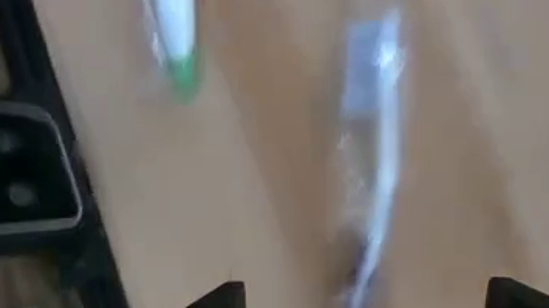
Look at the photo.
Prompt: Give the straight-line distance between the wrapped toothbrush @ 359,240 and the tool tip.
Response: roughly 5.6 cm

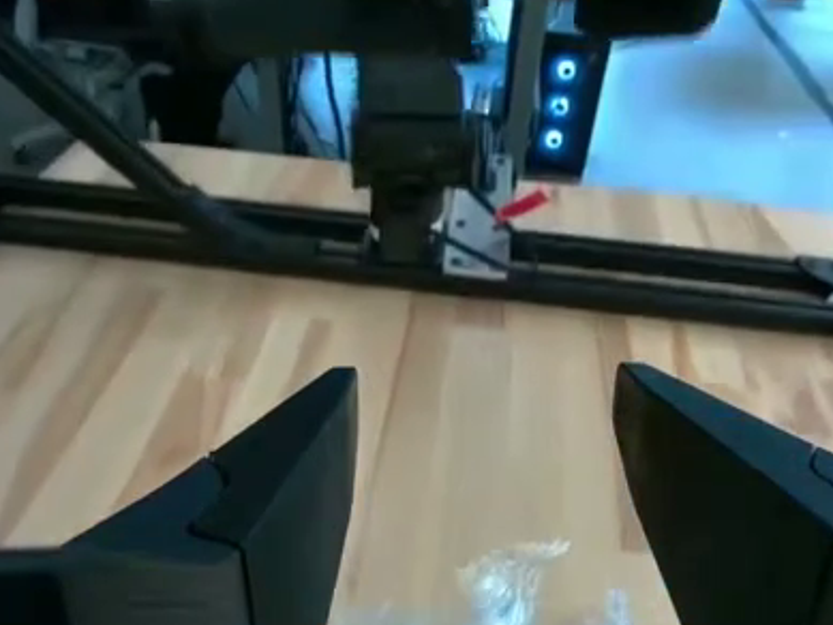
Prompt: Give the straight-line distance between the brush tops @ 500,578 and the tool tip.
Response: roughly 29.4 cm

